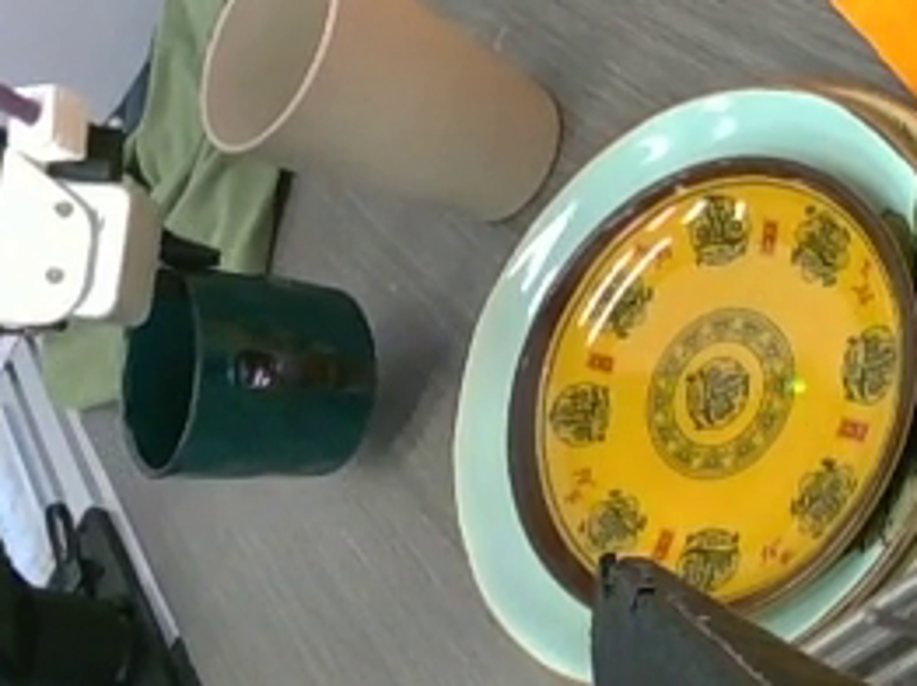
Prompt: For the dark teal mug at pixel x=250, y=376, is its width over 40 mm? (yes/no)
Response: yes

Prompt: From where this photo was taken, how far away is the dark teal mug at pixel x=250, y=376? Reply in plain English.
Response: It's roughly 532 mm from the lens.

Prompt: What depth does the camera see the beige cup at pixel x=337, y=78 at? Reply in plain English.
Response: Close to 486 mm.

Prompt: Not the pixel distance, the real one: how far is the beige cup at pixel x=337, y=78 from the dark teal mug at pixel x=250, y=376? Reply in plain English.
Response: That's roughly 118 mm.

